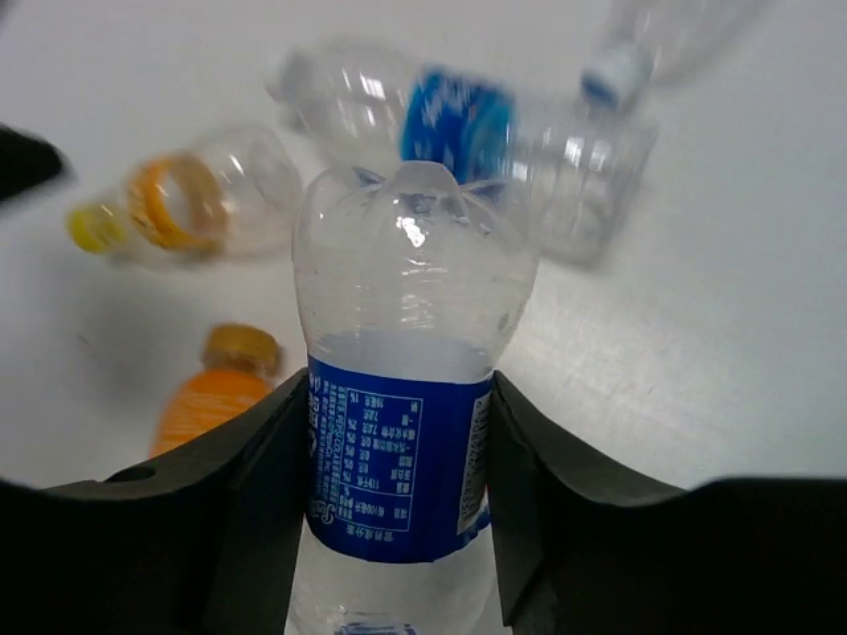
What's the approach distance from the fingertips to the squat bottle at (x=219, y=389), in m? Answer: Around 0.058 m
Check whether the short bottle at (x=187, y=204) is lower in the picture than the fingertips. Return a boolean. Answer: False
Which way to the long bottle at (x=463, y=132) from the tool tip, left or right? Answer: Right
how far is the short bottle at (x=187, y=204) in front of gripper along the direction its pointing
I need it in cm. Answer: Around 16.5 cm
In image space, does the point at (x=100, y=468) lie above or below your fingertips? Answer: Below
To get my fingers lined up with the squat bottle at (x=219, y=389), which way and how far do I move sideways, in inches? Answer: Left by 3.9 in
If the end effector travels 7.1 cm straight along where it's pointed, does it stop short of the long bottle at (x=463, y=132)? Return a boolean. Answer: True
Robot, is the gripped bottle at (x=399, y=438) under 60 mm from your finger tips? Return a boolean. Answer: True
